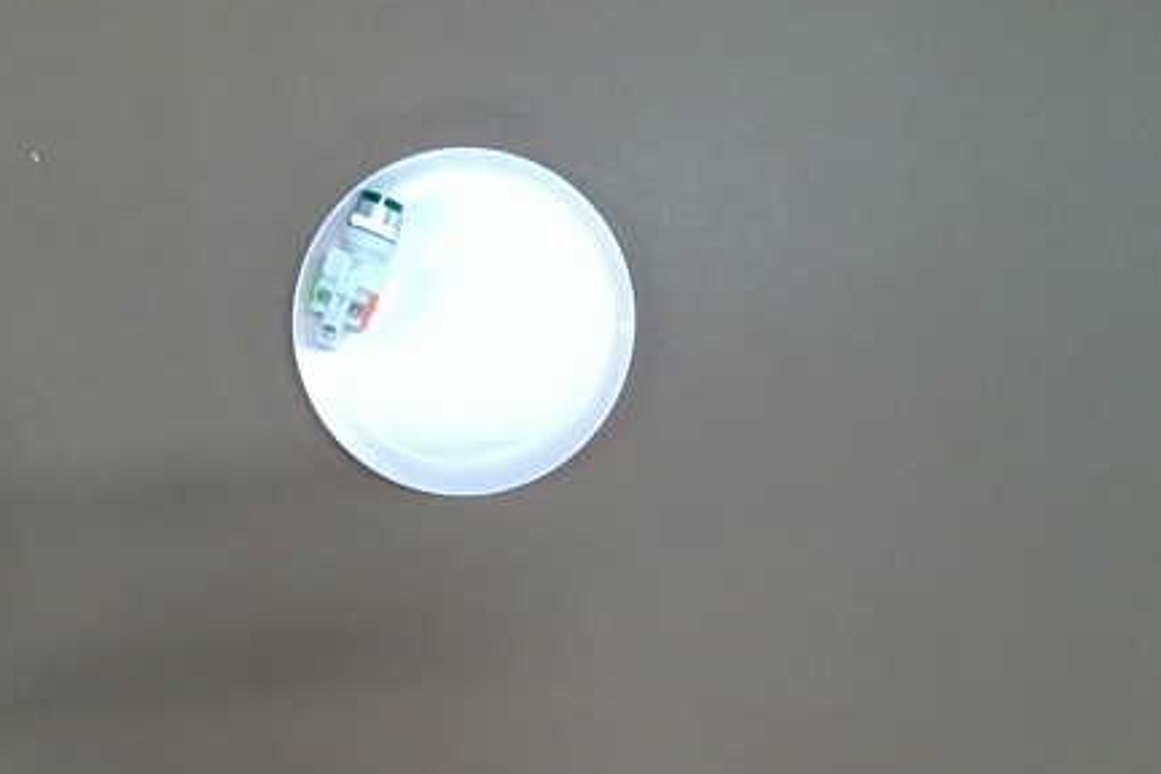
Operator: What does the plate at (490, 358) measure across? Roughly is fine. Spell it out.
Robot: eighteen centimetres
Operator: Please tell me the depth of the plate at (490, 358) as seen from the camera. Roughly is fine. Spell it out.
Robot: fifty-eight centimetres
